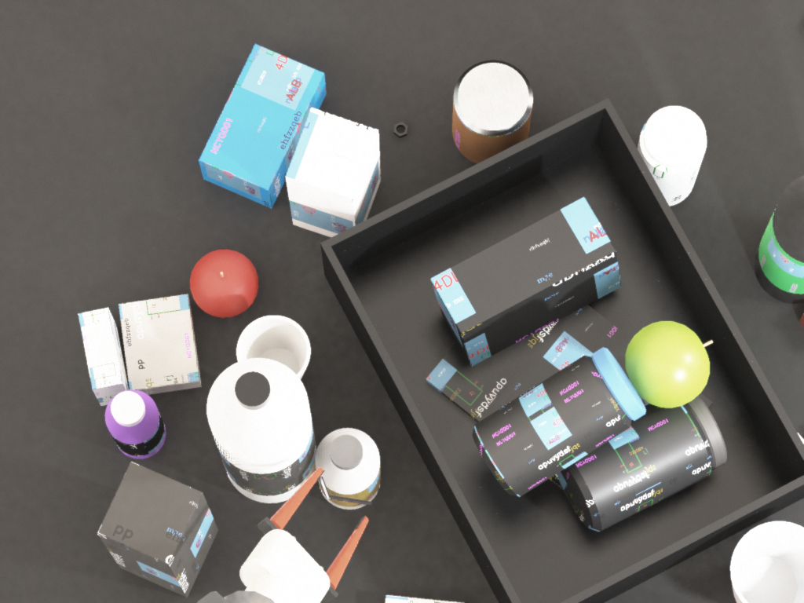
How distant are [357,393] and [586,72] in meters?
0.388

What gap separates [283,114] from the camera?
275.0 cm

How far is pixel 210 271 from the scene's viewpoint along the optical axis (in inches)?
107.17

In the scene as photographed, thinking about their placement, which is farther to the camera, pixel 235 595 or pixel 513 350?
pixel 513 350

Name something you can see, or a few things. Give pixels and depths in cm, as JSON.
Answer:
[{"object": "cup", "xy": [275, 343], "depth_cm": 274.9}, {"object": "box", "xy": [333, 173], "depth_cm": 262.9}]

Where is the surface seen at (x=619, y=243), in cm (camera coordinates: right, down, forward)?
(20.8, -5.6, 278.3)

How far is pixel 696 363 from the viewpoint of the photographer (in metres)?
2.606

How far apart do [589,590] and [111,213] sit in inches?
23.57

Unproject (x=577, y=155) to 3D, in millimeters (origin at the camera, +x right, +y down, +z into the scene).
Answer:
(169, -141, 2804)

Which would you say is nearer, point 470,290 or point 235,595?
point 235,595

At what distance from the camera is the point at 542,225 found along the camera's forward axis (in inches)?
105.49

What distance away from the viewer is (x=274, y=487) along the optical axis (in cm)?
265.2

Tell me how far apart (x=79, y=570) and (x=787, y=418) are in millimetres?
671

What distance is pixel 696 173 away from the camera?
2.725 m

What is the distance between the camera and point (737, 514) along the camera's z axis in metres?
2.603

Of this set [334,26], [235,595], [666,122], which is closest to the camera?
[235,595]

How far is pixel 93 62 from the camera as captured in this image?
9.291ft

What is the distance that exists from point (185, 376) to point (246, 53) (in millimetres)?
332
